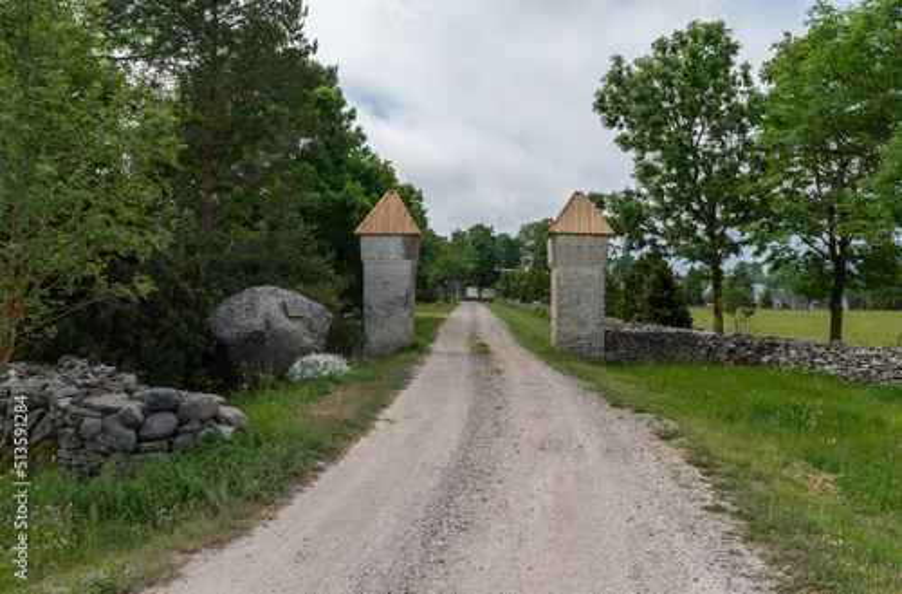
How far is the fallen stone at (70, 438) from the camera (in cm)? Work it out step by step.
Endpoints: (57, 441), (83, 441)
Real span ≈ 34.7 cm
Span in the image = 83 - 57 = 26 px
Focal length ≈ 450 px
Distance = focal length · real span / span in the image = 450 · 34.7 / 26 = 600.6 cm
